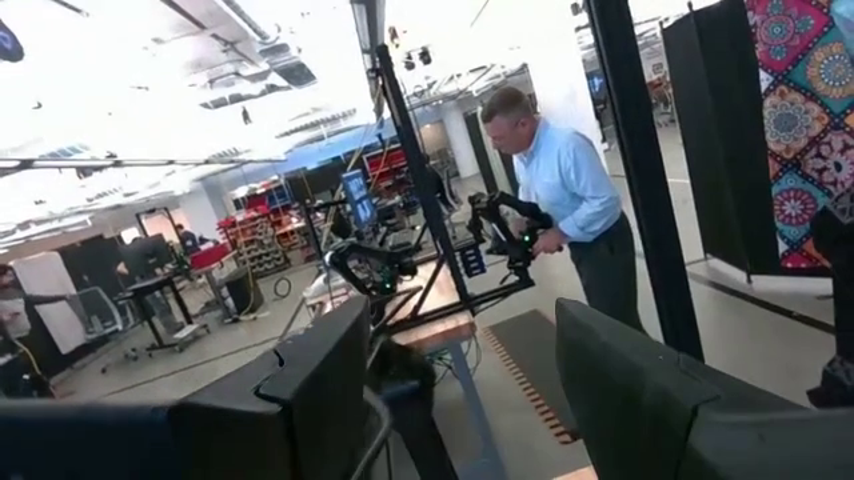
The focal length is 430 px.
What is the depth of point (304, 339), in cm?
7.9
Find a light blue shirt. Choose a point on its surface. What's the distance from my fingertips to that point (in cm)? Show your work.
Where the fingertips would meet: at (470, 319), depth ≈ 11.0 cm
Light blue shirt: at (562, 175), depth ≈ 166.3 cm
Forward = object depth − fingertip depth = 166.3 − 11.0 = 155.3 cm
Right of the fingertips ≈ 49.9 cm
Down from the fingertips ≈ -28.2 cm
Total distance = √(forward² + right² + down²) = √(155.3² + 49.9² + (-28.2)²) = 165.5 cm
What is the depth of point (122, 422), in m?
0.035
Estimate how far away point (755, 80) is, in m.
2.306
